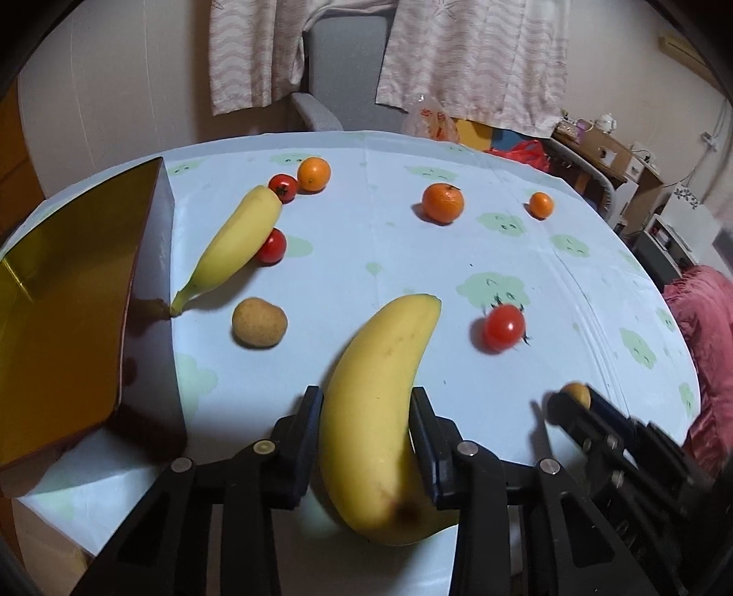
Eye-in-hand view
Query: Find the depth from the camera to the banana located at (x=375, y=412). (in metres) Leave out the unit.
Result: 0.097
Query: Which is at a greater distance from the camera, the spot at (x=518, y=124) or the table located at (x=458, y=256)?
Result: spot at (x=518, y=124)
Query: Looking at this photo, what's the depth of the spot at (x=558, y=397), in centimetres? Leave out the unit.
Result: 12.5
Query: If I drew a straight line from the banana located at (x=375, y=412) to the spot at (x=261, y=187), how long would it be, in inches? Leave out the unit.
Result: 6.1
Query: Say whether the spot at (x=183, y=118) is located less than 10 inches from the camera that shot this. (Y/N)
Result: N.
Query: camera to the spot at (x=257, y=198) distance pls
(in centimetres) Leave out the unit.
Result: 15.0
